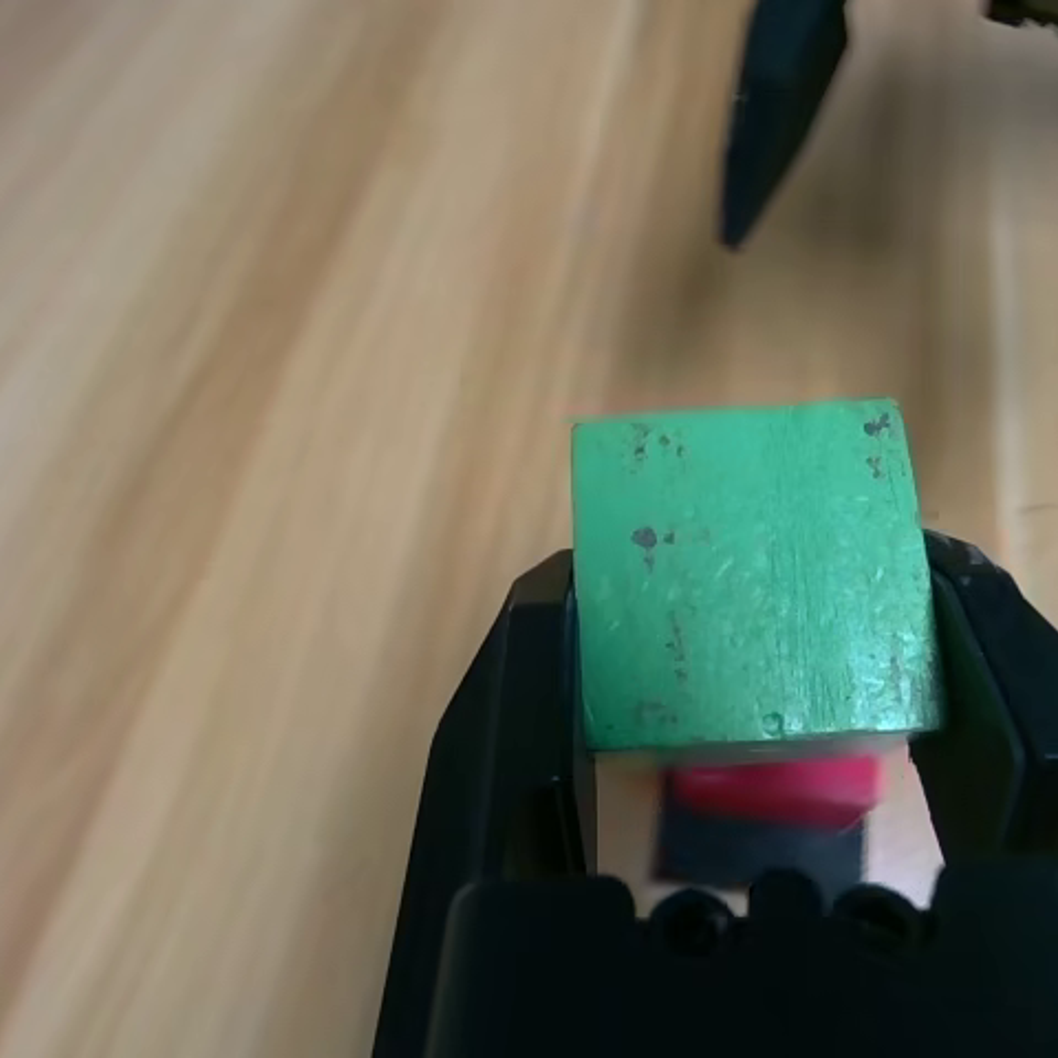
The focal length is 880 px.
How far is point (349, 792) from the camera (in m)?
0.21
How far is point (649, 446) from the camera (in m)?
0.11
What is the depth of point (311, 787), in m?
0.21
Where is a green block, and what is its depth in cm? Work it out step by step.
Location: (757, 611)
Endpoints: (576, 594), (925, 571)
Size in the image = √((925 − 576)² + (594 − 571)²) = 350 px
True size ≈ 4.1 cm
Depth = focal length × true size ÷ size in the image = 880 × 4.1 ÷ 350 = 10.3 cm
